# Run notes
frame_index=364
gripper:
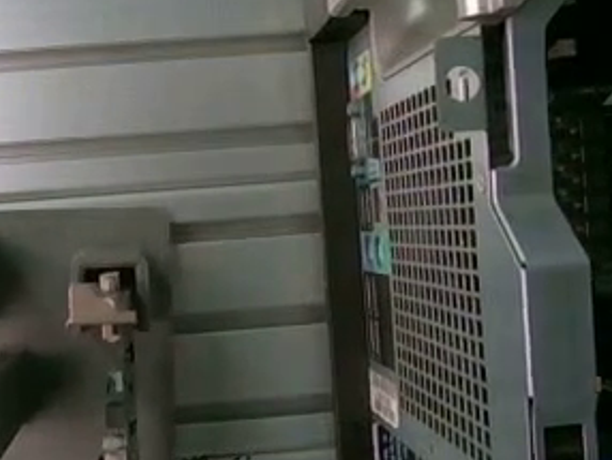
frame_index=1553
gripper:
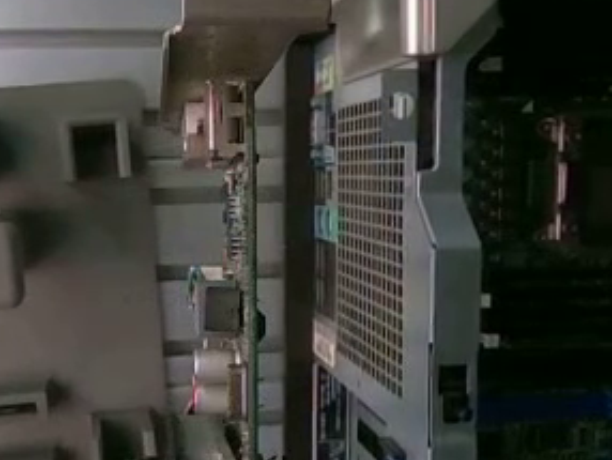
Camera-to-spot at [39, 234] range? 16.2 inches
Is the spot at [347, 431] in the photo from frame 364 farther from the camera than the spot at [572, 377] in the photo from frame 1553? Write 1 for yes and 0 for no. 0
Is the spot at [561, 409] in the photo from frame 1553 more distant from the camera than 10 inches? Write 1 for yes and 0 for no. 1
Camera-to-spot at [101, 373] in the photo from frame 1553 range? 16.6 inches
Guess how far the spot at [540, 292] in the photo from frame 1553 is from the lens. 17.9 inches
